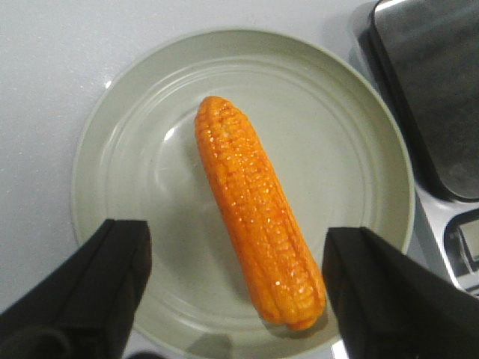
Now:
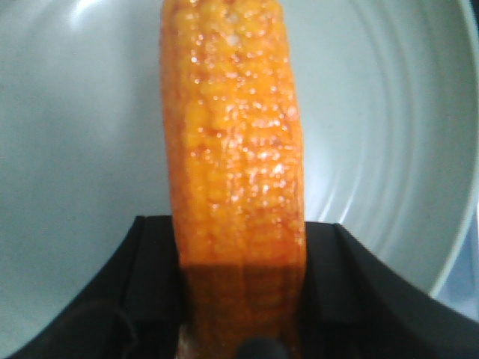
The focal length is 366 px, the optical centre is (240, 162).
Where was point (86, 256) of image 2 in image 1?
[193, 244]
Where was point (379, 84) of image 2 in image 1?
[350, 137]
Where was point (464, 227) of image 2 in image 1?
[412, 207]
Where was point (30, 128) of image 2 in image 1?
[165, 174]
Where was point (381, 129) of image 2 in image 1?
[356, 161]
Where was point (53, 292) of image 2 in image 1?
[176, 266]
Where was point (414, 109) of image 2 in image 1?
[371, 148]
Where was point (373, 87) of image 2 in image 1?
[346, 139]
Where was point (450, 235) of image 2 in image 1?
[405, 213]
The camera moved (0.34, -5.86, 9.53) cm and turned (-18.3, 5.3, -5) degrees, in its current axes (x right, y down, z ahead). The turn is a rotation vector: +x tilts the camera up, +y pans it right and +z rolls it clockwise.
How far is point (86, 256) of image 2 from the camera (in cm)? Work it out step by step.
Same point in image 1: (193, 244)
Lens distortion: small
Corrected for the turn = (193, 244) rotated by (18.3, -5.3, 5) degrees = (157, 120)
Shift in y = 120 - 256 = -136 px
Pixels from centre = 120 - 162 = -42 px
Depth = (focal length * move down - pixels from centre * move ahead) / shift = (366 * (-5.86) - (-42) * 9.53) / (-136) = (-2144.76 - (-400.26)) / (-136) = -1744.5 / (-136) = 12.8 cm
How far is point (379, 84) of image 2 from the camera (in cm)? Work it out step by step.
Same point in image 1: (350, 137)
Lens distortion: small
Corrected for the turn = (350, 137) rotated by (18.3, -5.3, 5) degrees = (327, 24)
Shift in y = 24 - 84 = -60 px
Pixels from centre = 24 - 162 = -138 px
Depth = (focal length * move down - pixels from centre * move ahead) / shift = (366 * (-5.86) - (-138) * 9.53) / (-60) = (-2144.76 - (-1315.14)) / (-60) = -829.62 / (-60) = 13.8 cm
